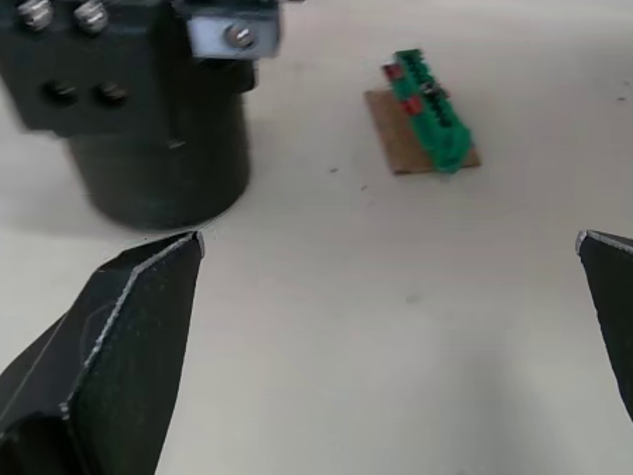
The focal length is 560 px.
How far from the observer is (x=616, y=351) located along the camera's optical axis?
87mm

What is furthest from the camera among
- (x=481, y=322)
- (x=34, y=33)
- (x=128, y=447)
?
(x=481, y=322)

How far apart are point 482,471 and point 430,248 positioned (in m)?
0.057

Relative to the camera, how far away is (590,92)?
192 mm

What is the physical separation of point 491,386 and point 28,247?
11.8 cm

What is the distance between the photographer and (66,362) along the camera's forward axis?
0.209 feet

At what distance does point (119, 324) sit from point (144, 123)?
5.4 centimetres

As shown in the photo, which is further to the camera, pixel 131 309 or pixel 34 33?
pixel 34 33

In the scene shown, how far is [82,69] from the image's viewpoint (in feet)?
0.336

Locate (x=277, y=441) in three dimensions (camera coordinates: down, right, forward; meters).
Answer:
(0.040, -0.008, 0.111)

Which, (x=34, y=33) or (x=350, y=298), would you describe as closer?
(x=34, y=33)

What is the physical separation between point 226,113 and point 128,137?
0.027 m

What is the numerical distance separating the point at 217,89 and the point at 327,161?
5.4 centimetres

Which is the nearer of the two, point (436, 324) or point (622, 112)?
point (436, 324)

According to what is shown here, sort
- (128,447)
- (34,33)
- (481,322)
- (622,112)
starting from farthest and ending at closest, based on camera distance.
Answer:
(622,112) > (481,322) > (34,33) > (128,447)

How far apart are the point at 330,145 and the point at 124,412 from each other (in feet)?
0.391

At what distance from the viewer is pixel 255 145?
17.3 centimetres

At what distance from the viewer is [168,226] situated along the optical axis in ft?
0.482

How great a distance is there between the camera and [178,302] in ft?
0.296

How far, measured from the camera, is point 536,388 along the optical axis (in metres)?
0.118

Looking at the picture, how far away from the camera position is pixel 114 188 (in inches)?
5.46

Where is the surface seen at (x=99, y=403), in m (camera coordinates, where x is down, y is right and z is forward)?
(0.019, -0.024, 0.064)

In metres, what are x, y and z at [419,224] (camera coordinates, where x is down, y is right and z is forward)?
(-0.004, 0.028, 0.152)
